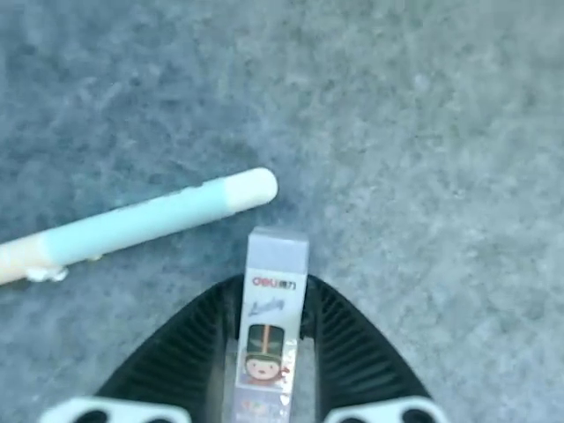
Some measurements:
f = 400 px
(1) Can you measure the surface at (246, 283) to the eraser @ (269, 327)?
Solution: Around 1.4 cm
(2) Quick one: depth of the eraser @ (269, 327)?
Solution: Around 11.0 cm
(3) how far away is the surface at (194, 38) from the camera in this shot
Solution: Around 12.0 cm
(4) How far into the scene is the surface at (246, 283), counting from the camera?
Solution: Around 10.9 cm
(5) Find the distance between the surface at (28, 340) and the surface at (264, 97).
Solution: Around 11.4 cm
(6) Length of the straight line joining the surface at (442, 115) and the surface at (194, 38)?
Solution: Around 8.0 cm
